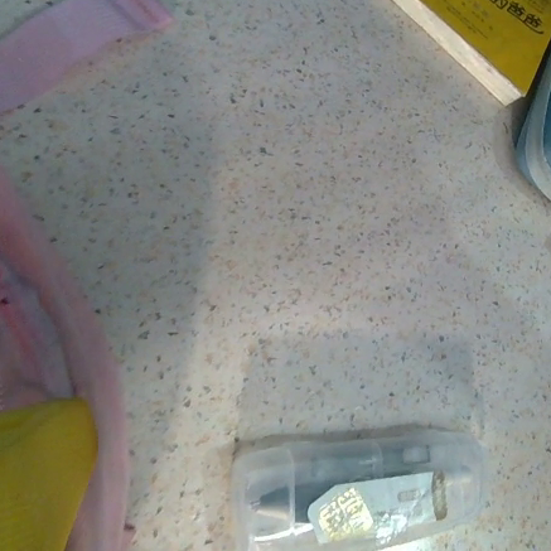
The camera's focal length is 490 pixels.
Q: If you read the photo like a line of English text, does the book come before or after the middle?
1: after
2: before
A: 1
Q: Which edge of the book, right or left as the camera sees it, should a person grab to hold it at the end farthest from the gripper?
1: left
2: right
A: 2
